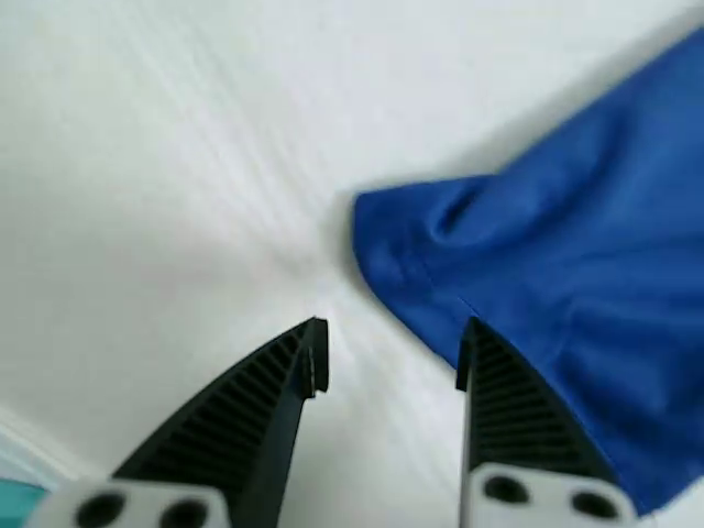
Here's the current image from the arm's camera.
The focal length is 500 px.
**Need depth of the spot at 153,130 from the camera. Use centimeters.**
Somewhere near 15.0 cm.

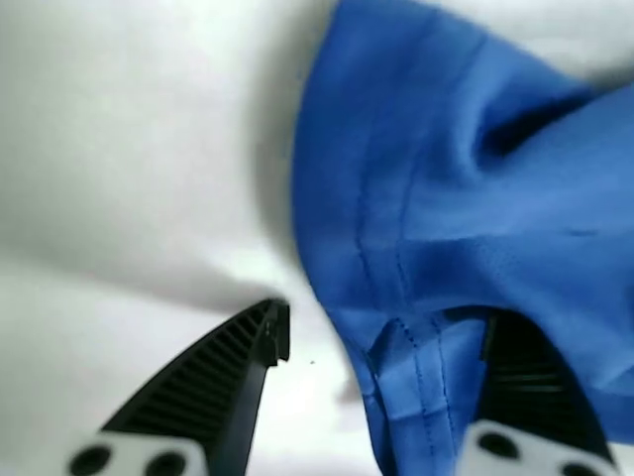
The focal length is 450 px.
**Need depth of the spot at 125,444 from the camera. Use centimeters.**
Somewhere near 7.5 cm.

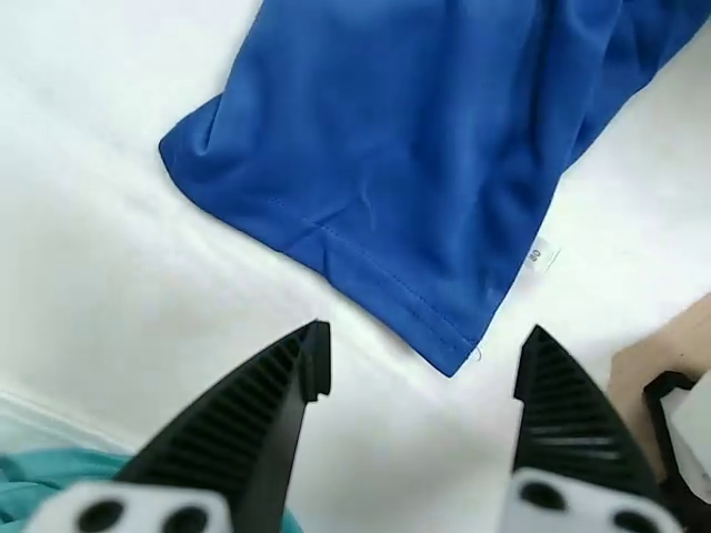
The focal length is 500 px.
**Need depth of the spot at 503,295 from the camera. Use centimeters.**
Somewhere near 21.8 cm.

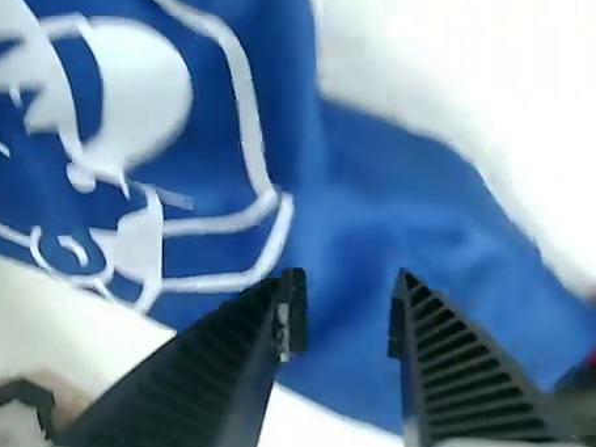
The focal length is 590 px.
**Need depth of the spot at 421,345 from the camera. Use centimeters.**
Somewhere near 10.5 cm.

